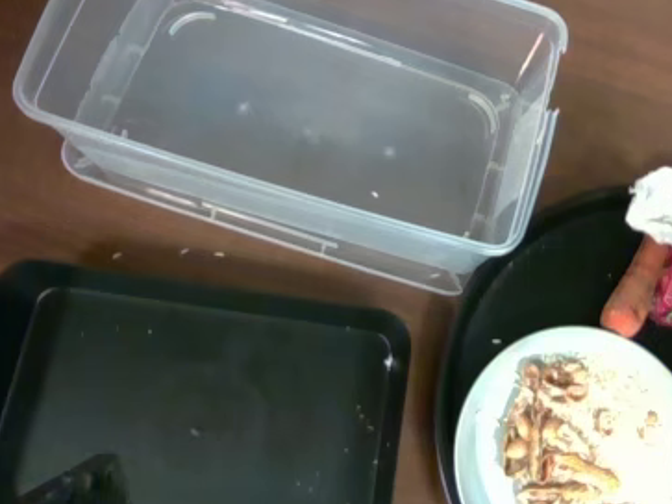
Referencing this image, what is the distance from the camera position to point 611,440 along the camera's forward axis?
402 millimetres

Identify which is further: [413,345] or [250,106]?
[250,106]

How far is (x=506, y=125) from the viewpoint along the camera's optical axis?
489 millimetres

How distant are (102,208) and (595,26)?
0.45 meters

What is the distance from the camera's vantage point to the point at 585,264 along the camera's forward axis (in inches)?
17.99

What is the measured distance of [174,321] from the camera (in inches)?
17.44

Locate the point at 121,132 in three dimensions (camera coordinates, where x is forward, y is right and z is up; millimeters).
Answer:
(489, -161, 91)

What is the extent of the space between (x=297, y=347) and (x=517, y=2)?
0.29 meters

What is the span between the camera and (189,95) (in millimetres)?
499

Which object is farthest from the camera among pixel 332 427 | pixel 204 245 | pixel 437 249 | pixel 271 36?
pixel 271 36

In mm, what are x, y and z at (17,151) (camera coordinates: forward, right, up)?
(486, -233, 74)

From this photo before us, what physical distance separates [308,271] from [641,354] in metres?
0.26

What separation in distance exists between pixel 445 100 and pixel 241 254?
208 mm

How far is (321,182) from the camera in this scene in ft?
1.57

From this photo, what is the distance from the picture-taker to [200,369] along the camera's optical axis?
43.3 cm

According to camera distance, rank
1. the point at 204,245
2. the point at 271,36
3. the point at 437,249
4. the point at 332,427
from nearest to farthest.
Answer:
the point at 437,249
the point at 332,427
the point at 204,245
the point at 271,36

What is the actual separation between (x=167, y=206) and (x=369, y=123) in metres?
0.17

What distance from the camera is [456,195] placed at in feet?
1.56

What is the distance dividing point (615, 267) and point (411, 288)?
16.7 cm

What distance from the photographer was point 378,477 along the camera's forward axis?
1.343 ft

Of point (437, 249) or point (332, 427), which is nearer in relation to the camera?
point (437, 249)

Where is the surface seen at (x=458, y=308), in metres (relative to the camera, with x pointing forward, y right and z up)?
(0.435, 0.090, -0.041)
